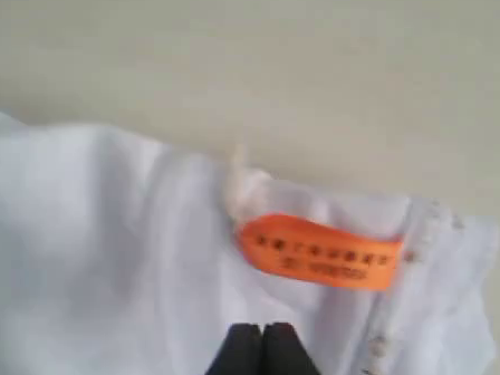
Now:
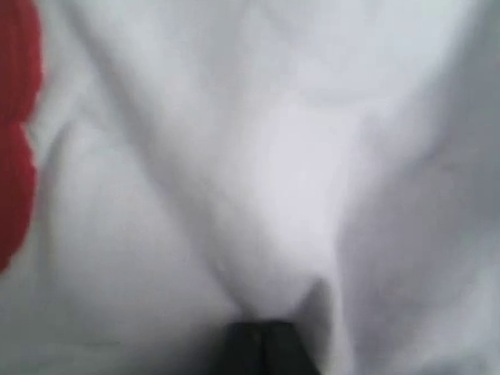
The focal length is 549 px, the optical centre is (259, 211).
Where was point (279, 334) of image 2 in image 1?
on the gripper
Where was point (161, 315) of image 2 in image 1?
out of view
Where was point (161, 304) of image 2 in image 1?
out of view
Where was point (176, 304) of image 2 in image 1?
out of view
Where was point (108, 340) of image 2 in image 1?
out of view
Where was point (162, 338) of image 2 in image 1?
out of view
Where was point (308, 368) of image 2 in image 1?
on the gripper
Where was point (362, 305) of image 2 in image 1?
out of view
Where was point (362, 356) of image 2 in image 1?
out of view
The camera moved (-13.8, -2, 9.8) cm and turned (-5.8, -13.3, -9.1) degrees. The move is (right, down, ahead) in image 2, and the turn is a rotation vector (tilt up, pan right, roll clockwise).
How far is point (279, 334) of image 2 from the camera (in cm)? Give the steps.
Match in image 1: it moves with the camera, so can't triangulate
Estimated depth: about 10.8 cm
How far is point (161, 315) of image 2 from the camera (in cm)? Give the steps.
Match in image 1: out of view, so can't triangulate
Estimated depth: about 11.4 cm
